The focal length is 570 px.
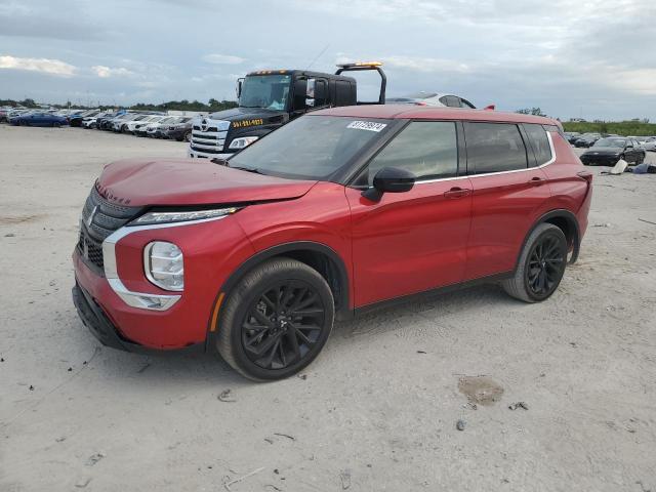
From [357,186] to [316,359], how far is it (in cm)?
123

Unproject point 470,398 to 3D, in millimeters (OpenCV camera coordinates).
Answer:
(893, 950, 3584)

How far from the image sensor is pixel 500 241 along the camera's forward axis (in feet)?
15.9

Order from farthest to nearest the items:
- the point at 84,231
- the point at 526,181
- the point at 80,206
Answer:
the point at 80,206 > the point at 526,181 > the point at 84,231

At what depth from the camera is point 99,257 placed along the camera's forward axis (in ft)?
11.4

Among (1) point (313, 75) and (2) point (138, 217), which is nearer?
(2) point (138, 217)

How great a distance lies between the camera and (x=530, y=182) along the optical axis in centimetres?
502

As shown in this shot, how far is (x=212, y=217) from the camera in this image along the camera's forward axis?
3.31 metres

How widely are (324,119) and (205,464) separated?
9.51 feet

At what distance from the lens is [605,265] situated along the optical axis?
673 cm

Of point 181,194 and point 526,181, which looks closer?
point 181,194

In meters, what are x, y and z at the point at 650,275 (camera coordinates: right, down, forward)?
(3.59, 0.33, 6.39)

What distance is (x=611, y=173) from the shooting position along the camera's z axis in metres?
20.4

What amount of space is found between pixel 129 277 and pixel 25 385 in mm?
1020

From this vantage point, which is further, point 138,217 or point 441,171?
point 441,171

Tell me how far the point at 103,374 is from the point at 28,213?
5645mm

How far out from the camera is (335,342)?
4.34 meters

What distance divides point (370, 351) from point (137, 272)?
180 cm

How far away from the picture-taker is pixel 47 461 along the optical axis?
280 centimetres

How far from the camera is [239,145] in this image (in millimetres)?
12273

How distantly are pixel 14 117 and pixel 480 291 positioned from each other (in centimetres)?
4599

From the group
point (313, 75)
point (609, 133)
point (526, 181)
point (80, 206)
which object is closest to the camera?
point (526, 181)

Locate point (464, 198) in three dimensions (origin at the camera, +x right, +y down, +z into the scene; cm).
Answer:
(107, -37, 448)
